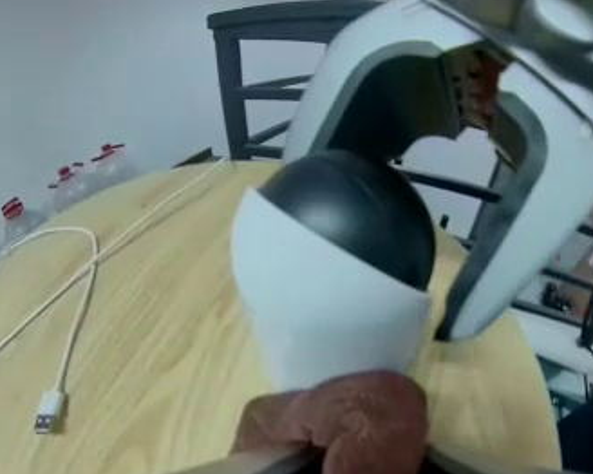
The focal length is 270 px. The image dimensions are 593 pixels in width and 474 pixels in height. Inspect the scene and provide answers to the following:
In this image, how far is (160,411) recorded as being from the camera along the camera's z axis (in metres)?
0.118

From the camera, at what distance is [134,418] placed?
0.377 feet

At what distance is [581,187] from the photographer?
5.7cm

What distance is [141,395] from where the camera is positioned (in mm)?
126

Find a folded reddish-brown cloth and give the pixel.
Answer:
[367, 436]

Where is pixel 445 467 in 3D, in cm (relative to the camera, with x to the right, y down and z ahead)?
(4.0, 6.4, 5.0)

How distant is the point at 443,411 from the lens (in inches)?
3.95

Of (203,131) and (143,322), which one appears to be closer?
(143,322)

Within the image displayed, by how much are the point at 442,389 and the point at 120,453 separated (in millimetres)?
168

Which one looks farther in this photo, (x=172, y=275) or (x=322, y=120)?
(x=172, y=275)

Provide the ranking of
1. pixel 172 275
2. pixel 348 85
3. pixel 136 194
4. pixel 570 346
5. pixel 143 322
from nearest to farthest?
pixel 348 85 → pixel 143 322 → pixel 172 275 → pixel 136 194 → pixel 570 346

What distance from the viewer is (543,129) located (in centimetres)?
6.7

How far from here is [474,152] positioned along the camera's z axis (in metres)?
3.282

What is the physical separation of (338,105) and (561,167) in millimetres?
81

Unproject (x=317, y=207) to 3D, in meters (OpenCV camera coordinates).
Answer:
(0.005, -0.008, 0.076)

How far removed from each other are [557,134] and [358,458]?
4.69 inches

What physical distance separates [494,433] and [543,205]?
11.0 cm

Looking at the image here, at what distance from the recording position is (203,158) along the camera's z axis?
227.0cm
